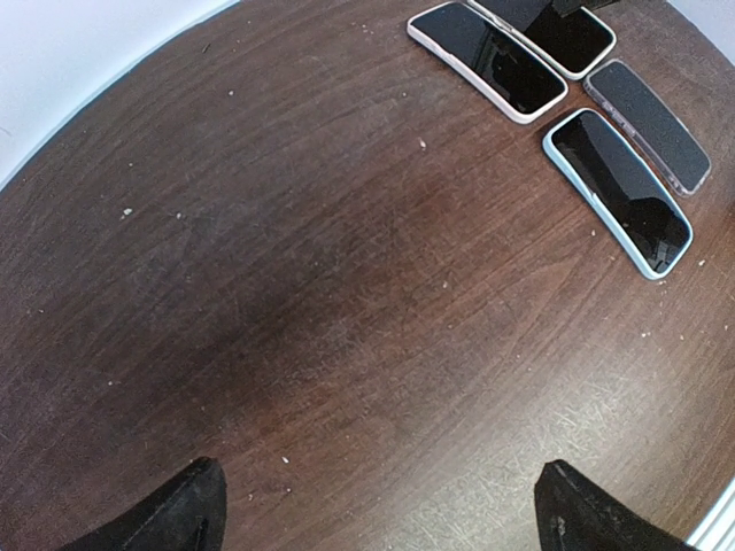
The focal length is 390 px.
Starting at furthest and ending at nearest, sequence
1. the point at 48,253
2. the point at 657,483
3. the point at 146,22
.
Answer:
the point at 146,22
the point at 48,253
the point at 657,483

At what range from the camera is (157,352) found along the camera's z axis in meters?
0.251

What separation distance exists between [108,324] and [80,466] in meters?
0.125

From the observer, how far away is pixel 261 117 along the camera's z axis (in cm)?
29.3

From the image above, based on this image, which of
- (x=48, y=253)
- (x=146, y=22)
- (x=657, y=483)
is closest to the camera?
(x=657, y=483)

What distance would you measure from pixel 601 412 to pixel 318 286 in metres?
0.224

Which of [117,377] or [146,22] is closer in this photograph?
[117,377]

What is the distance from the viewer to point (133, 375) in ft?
0.812

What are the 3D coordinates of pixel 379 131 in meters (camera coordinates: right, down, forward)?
(0.001, -0.123, 0.288)

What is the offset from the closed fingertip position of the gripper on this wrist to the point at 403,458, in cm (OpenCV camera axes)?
(1.6, 5.9, 14.3)

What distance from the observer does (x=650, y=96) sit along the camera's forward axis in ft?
0.954

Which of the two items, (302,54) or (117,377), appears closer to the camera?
(117,377)

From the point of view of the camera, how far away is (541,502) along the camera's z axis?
0.290ft

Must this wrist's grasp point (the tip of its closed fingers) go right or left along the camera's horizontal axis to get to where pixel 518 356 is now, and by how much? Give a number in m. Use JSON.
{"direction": "right", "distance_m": 0.095}

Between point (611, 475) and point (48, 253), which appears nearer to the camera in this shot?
point (611, 475)

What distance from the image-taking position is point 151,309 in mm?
259

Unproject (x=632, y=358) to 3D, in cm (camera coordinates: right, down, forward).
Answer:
(19.4, 5.4, 24.8)

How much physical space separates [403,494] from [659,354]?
22.3 cm

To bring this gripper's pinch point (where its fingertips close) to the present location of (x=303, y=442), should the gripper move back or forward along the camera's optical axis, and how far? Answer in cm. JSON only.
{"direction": "forward", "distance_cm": 14.6}

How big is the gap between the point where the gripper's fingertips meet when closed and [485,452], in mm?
170

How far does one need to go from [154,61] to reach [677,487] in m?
0.639

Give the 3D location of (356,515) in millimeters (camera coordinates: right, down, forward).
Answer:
(-14, 153, 227)

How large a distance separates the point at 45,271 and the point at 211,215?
0.185 meters

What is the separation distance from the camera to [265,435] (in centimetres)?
24.0

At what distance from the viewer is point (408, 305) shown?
0.258 meters

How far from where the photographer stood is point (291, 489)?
0.759 ft

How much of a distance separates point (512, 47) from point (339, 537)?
16.83 inches
